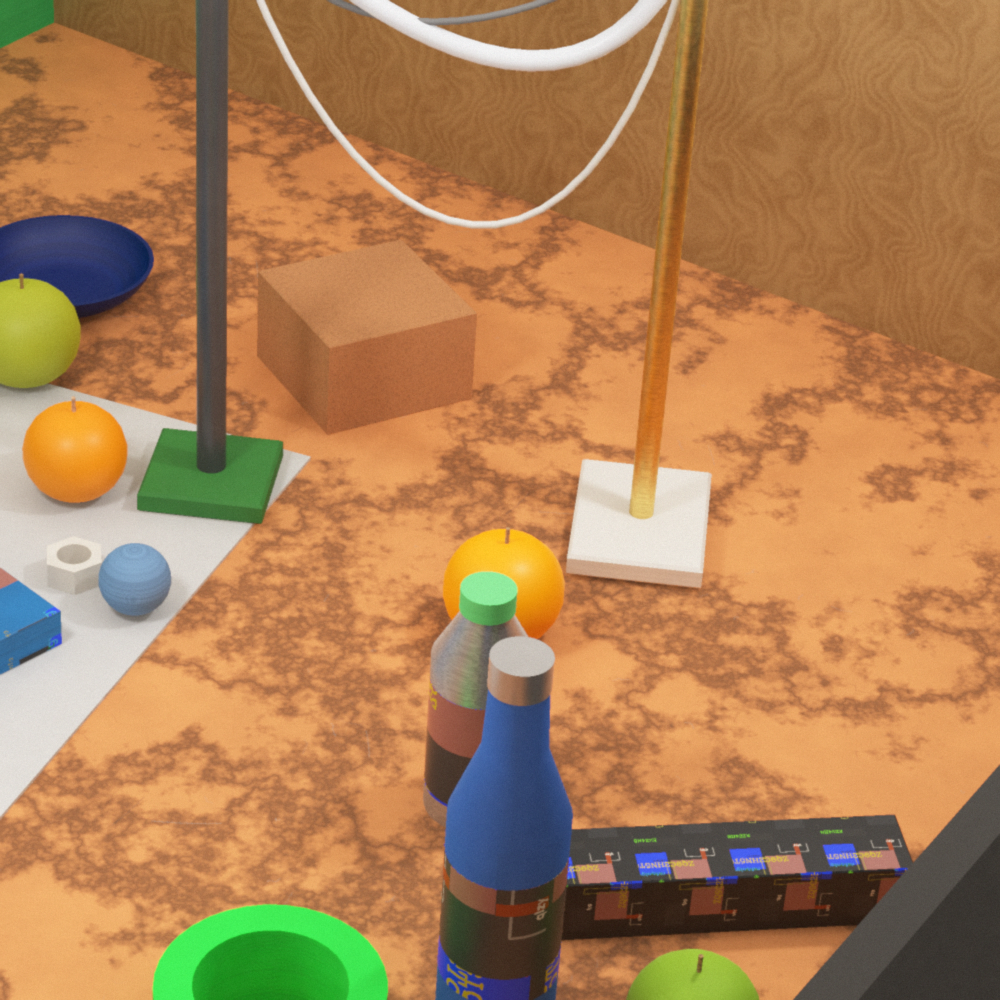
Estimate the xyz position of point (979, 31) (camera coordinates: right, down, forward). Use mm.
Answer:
(311, -304, 1880)

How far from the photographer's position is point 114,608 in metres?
1.70

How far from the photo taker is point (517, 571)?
1670 millimetres

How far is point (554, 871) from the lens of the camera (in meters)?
1.37

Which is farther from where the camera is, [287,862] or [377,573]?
[377,573]

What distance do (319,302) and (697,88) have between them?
0.36 metres

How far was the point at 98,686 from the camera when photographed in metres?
1.65

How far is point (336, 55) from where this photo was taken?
2.21 m

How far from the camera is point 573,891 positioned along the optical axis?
1.49 metres

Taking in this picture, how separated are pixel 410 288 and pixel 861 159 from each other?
0.33m

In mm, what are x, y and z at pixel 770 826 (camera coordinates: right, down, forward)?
(143, 173, 1530)

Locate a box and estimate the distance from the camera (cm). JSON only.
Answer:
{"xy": [365, 336], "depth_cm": 186.1}

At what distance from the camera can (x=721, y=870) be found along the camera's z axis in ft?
4.92

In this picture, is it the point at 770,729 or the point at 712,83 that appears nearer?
the point at 770,729

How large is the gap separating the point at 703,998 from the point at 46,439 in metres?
0.60

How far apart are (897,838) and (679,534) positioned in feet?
1.04

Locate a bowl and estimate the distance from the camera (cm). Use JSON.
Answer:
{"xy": [77, 259], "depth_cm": 204.2}

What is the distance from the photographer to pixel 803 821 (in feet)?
5.04
